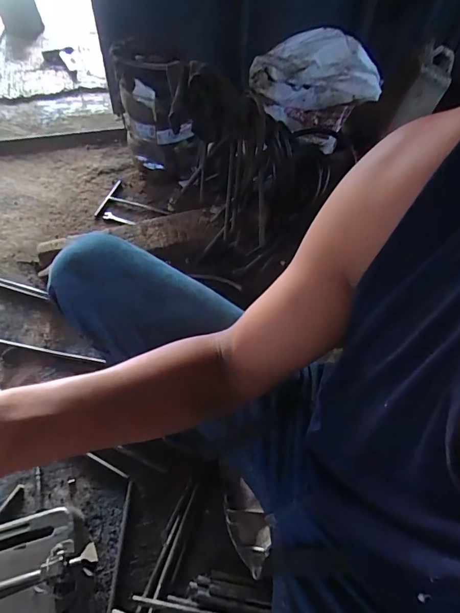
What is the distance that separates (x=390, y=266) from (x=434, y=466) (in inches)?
4.97

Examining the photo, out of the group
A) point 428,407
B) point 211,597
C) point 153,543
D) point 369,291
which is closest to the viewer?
point 428,407

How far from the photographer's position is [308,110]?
3.652ft

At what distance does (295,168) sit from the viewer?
0.921 m

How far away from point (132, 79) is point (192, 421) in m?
0.943

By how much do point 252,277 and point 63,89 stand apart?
1.241m

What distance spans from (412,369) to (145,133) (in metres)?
1.071

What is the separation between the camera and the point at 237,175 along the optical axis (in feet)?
2.786

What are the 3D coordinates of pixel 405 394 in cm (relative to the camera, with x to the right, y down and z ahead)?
(11.2, 5.6, 24.4)

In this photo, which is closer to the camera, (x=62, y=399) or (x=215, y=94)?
(x=62, y=399)

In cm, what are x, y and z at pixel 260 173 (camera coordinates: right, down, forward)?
(7.0, -29.8, 86.2)

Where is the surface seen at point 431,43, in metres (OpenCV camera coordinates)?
(0.613, -0.802, 1.165)

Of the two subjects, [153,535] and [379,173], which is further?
[153,535]

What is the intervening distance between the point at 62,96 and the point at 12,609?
1.657 metres

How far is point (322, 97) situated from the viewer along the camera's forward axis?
1.057 metres

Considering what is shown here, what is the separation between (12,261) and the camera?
3.369 ft

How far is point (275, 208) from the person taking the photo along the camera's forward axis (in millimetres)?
933

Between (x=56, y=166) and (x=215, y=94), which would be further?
(x=56, y=166)

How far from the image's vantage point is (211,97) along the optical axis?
735 millimetres

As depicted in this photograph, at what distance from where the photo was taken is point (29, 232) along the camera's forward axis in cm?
109.2

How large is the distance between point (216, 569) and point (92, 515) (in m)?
0.244

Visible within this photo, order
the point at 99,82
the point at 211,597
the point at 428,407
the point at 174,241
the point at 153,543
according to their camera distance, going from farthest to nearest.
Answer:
the point at 99,82, the point at 174,241, the point at 153,543, the point at 211,597, the point at 428,407

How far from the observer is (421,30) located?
3.861 ft
